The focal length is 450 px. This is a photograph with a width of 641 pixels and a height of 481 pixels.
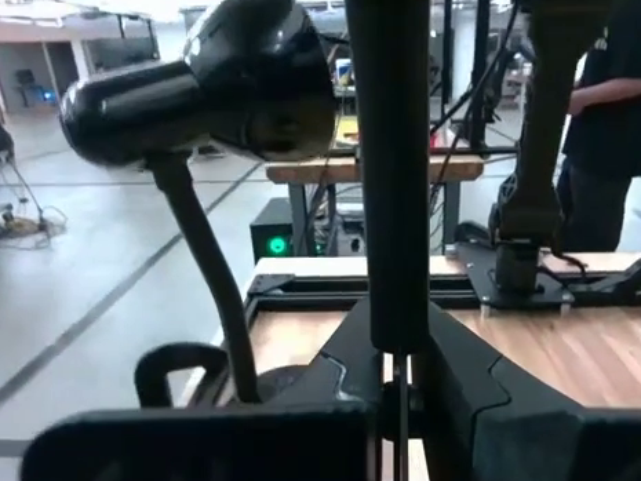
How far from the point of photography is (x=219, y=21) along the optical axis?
0.997 ft

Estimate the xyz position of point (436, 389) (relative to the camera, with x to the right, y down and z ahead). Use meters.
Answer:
(0.019, 0.025, 0.073)

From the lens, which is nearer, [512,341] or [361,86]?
[361,86]

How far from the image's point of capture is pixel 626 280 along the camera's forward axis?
0.554m

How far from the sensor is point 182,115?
0.293 meters

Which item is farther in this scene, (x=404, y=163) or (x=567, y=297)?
(x=567, y=297)

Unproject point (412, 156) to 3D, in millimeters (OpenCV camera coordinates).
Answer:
(14, -12, 65)

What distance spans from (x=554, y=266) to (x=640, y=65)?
38.07 inches

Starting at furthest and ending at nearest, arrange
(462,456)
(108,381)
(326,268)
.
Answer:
(108,381) > (326,268) > (462,456)

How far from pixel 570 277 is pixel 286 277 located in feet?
1.366

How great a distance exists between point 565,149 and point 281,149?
55.22 inches

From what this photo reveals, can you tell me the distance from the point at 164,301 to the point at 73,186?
9.513ft

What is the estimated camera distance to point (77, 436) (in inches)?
1.39

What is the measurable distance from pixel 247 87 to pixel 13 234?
13.673 feet

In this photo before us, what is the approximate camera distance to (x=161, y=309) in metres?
2.479

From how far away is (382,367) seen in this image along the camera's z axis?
0.070 meters

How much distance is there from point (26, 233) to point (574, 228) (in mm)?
3933

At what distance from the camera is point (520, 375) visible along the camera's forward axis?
0.212 ft

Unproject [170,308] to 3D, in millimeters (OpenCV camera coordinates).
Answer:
(-798, 364, 2488)

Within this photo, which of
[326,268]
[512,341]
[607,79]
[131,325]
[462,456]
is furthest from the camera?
[131,325]

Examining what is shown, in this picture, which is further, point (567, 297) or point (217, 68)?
point (567, 297)

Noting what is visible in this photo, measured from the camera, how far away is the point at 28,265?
10.500 ft

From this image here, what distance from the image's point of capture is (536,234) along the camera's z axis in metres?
0.548
